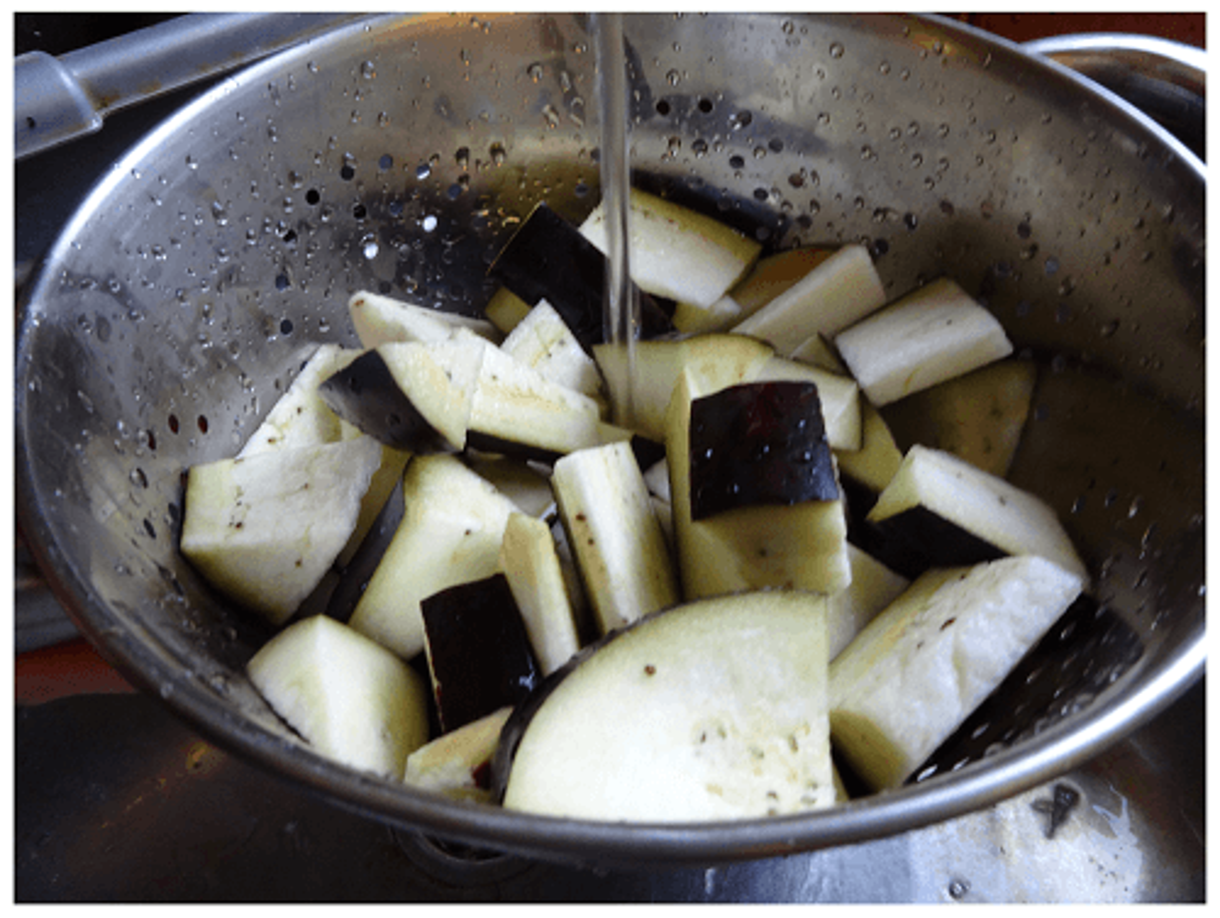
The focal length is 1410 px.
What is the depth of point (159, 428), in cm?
28.9
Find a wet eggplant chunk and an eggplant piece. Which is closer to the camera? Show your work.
Wet eggplant chunk: at (564, 277), depth ≈ 32.6 cm
Eggplant piece: at (681, 719), depth ≈ 22.7 cm
Depths: 22.7 < 32.6
Answer: eggplant piece
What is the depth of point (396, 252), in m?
0.34
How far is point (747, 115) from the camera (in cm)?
32.1
